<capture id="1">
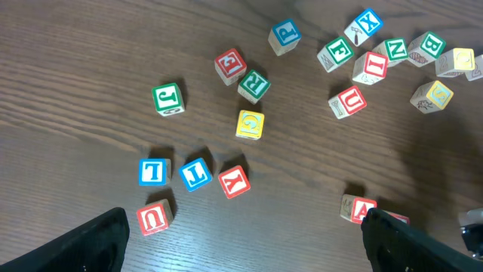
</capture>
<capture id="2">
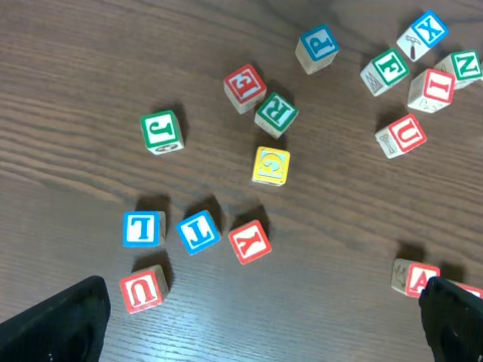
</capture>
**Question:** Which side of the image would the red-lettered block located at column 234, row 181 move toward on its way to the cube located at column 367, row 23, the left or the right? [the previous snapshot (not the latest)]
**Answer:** Right.

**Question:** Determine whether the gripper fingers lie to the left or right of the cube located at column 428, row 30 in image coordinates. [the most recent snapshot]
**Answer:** Left.

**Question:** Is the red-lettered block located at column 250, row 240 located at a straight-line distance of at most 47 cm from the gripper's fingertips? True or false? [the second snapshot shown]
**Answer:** True.

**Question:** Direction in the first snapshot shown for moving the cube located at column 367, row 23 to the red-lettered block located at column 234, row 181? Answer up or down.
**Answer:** Down.

